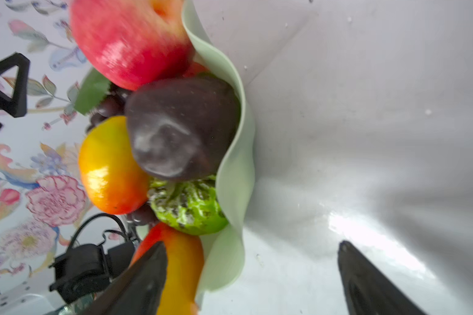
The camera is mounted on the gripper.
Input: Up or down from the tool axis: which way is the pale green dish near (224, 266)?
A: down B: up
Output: A
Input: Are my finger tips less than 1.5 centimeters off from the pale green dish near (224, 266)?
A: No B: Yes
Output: A
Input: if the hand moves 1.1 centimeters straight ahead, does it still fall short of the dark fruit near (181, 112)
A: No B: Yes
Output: B
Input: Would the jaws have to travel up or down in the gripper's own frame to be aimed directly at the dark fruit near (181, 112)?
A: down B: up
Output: B
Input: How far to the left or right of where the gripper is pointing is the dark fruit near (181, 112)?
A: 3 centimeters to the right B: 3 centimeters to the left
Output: B
